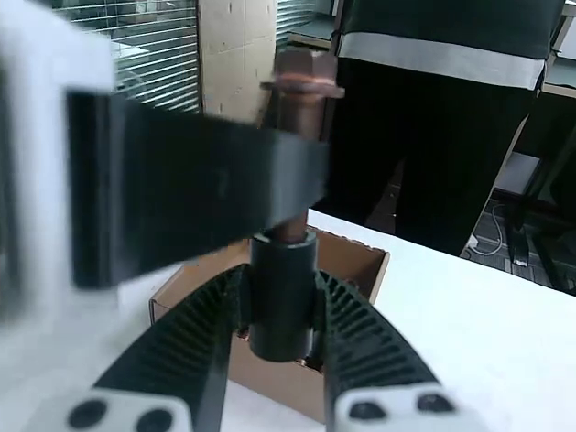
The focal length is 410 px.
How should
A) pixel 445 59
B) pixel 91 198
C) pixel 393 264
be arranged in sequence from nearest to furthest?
pixel 91 198 → pixel 393 264 → pixel 445 59

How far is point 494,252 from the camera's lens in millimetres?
1558

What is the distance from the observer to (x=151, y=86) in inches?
39.36

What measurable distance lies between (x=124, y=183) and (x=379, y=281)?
12.19 inches

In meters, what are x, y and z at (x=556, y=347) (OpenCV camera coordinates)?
(0.247, 0.121, 0.376)

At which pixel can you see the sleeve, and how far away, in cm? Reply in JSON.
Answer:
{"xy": [282, 313], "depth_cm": 12.6}

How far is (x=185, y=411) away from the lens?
7.5cm

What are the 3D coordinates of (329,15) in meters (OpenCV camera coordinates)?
(0.168, -0.819, 1.688)

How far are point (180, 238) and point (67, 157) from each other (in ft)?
0.074

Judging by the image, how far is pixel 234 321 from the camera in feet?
0.381

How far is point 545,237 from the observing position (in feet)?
5.478

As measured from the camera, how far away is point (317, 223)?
0.489 m

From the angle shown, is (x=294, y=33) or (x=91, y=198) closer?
(x=91, y=198)

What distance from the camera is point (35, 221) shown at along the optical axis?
6.1 cm

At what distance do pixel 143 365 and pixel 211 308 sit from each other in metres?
0.025

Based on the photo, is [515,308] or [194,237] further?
[515,308]

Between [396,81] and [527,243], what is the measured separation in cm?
117.0

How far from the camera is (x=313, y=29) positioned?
4.748 feet
